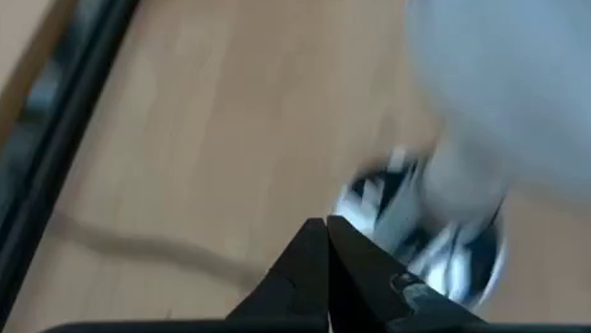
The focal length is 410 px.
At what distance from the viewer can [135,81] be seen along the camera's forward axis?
0.291 meters

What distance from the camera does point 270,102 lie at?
28.3 centimetres

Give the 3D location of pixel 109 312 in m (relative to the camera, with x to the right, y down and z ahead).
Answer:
(-0.103, 0.081, 0.226)

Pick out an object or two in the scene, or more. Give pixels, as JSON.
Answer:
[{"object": "thin black cord", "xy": [134, 244]}]

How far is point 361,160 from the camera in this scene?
0.263 metres

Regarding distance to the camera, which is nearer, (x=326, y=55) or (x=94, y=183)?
(x=94, y=183)

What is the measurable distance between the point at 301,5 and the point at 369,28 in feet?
0.183

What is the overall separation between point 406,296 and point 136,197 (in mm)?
221

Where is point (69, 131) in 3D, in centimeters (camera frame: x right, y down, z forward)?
(-14.5, -2.2, 26.0)

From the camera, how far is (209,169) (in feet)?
0.858

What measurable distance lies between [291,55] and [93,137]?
0.487ft

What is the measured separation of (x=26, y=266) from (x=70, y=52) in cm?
15.2

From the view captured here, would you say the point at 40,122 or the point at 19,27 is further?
the point at 19,27

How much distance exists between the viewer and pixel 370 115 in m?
0.277

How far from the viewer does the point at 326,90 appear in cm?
28.6

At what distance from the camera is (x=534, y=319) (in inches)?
8.75

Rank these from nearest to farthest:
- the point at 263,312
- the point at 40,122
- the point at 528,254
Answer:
the point at 263,312
the point at 528,254
the point at 40,122

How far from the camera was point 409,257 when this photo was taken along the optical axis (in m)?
0.222
